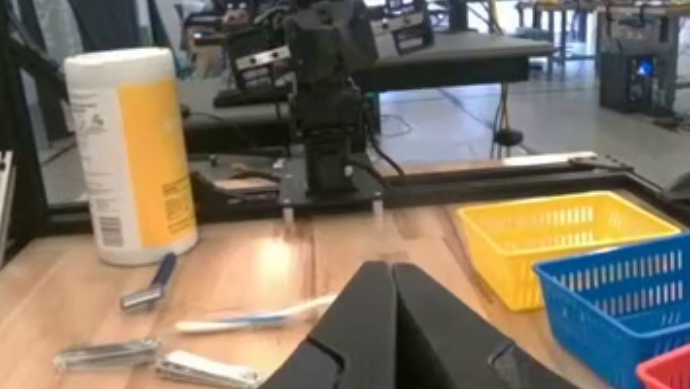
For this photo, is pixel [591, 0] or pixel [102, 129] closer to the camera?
Pixel [102, 129].
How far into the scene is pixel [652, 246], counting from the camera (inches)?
19.3 inches.
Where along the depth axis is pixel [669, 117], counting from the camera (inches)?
175.6 inches.
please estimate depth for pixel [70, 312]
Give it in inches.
22.1 inches.
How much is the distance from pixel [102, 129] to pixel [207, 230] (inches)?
7.2 inches.
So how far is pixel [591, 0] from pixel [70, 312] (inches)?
197.1 inches.
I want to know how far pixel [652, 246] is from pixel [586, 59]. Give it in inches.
211.1 inches.
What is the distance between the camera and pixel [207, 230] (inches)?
29.0 inches.
